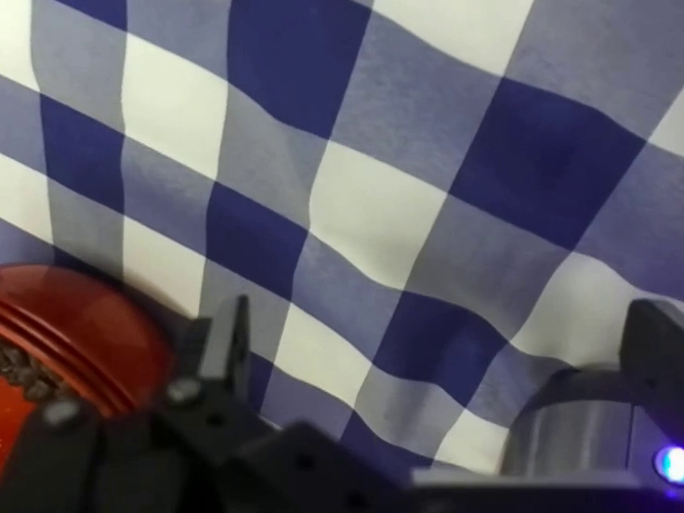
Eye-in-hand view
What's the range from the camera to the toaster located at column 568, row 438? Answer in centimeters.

Roughly 20.9 cm.

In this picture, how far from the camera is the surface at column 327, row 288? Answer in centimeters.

Roughly 26.6 cm.

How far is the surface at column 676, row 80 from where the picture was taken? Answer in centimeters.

Roughly 17.3 cm.

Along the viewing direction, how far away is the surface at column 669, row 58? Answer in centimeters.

Roughly 17.0 cm.

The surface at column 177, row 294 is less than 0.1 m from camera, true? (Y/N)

N.

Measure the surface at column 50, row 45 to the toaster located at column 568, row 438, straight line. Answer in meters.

Roughly 0.224 m.

